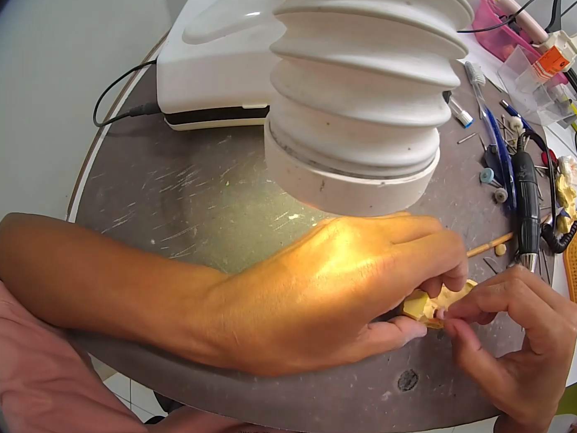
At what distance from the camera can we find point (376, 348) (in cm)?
11.8

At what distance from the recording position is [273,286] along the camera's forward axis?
0.108 m

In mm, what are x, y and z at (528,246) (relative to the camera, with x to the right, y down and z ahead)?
(205, 25, 147)

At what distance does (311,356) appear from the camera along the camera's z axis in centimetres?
10.2

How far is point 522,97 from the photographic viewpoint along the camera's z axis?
212mm

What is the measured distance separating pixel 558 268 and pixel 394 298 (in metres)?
0.297

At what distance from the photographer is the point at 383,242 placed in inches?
3.97

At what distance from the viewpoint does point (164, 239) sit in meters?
0.164

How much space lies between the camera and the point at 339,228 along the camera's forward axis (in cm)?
10.6

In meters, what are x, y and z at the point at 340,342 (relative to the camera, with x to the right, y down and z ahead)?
(0.021, 0.057, 0.103)

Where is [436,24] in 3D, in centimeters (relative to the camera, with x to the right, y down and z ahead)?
(2.9, -4.3, 3.7)

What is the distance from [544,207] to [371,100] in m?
0.299

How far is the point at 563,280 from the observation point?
17.2 cm

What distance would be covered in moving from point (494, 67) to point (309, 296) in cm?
39.1

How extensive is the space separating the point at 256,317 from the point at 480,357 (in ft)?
0.417

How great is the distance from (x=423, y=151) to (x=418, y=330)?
11.3cm

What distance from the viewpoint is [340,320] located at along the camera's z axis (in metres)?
0.092
